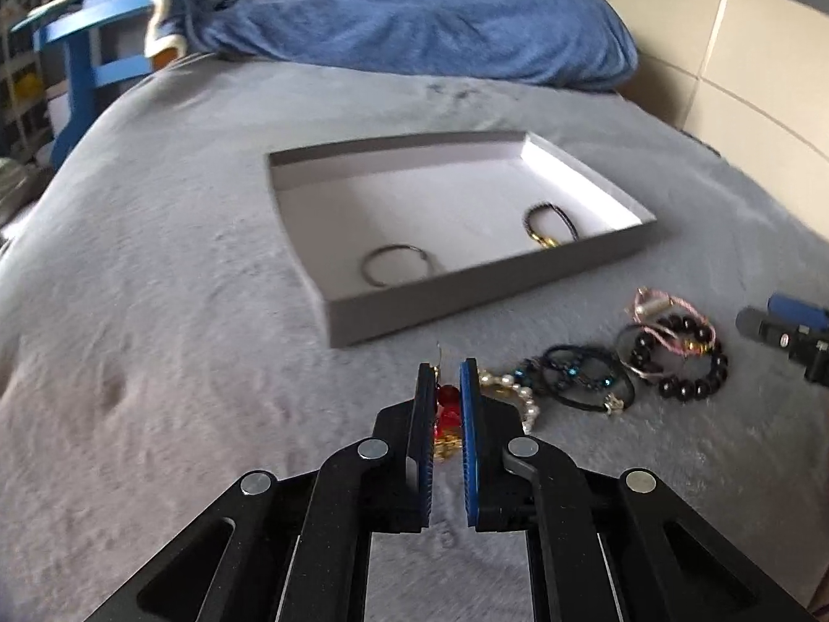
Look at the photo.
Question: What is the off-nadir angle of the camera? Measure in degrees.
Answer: 44

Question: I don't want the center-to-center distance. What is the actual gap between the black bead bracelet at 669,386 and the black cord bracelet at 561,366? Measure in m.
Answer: 0.010

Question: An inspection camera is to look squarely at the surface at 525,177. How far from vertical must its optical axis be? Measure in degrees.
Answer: 1

